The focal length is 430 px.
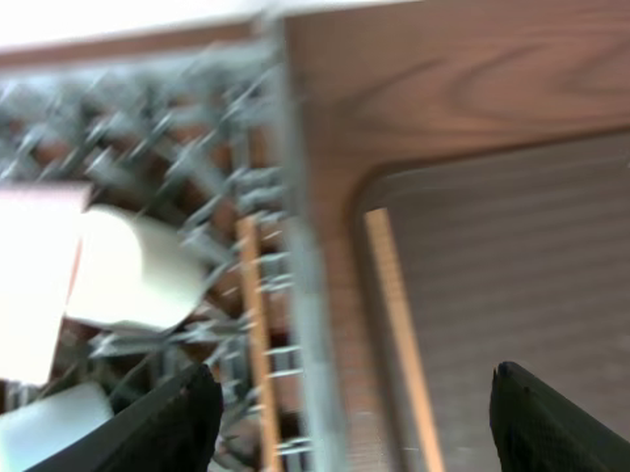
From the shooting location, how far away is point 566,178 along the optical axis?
32.7cm

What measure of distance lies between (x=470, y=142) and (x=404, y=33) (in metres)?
0.114

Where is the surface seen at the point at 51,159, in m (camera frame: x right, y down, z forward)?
(-0.210, -0.061, 0.356)

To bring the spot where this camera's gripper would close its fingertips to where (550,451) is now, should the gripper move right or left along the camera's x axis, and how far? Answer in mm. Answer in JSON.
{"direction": "right", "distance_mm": 29}

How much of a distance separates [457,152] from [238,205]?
0.180m

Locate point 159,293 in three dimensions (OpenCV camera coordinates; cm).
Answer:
(-8.9, 3.3, 25.2)

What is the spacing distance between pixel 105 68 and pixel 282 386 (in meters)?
0.274

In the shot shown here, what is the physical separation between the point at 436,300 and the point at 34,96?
1.134 feet

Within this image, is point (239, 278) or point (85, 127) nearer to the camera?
point (239, 278)

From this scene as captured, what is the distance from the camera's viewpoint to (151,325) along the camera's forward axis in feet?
0.883

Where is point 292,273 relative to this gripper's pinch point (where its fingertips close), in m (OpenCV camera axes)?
(-0.018, -0.014, 0.133)

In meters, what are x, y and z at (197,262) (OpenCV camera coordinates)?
(-0.078, 0.018, 0.291)

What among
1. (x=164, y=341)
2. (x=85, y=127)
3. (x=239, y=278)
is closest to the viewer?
(x=164, y=341)

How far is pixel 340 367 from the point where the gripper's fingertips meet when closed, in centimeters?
21.9

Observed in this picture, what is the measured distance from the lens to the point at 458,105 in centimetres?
35.0

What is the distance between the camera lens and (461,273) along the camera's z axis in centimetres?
31.7

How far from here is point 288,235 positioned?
0.232 metres

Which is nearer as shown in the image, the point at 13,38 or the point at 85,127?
the point at 85,127

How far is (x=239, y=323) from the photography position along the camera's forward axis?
0.305m

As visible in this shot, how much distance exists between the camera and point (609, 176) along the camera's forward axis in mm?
325

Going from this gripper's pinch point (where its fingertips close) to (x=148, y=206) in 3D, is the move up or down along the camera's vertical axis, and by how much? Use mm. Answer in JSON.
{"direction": "up", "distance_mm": 55}

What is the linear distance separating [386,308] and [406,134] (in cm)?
14.4

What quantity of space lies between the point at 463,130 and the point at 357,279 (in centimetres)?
15.4

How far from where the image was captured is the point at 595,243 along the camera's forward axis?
0.315 m

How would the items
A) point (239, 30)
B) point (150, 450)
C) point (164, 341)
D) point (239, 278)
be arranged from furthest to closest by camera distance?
point (239, 30) → point (239, 278) → point (164, 341) → point (150, 450)

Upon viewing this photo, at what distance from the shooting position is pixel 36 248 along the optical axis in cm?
21.7

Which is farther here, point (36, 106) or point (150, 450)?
point (36, 106)
